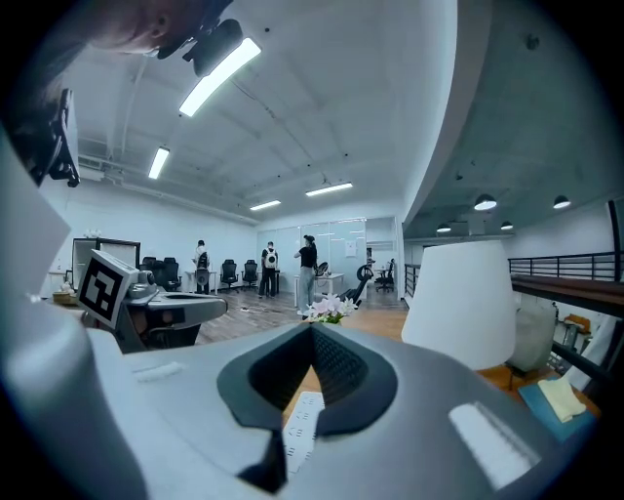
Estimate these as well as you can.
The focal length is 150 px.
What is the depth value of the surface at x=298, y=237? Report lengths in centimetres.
I'd estimate 501.9 cm.
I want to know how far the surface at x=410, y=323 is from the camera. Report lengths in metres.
The depth is 0.212 m.
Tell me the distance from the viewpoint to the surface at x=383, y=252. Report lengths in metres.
That's 4.439 m.
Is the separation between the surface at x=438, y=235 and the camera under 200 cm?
no
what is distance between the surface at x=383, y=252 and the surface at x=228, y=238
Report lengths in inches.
About 213.9 in, straight-line.
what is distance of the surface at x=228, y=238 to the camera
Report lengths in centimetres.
Roughly 506.6 cm from the viewpoint.
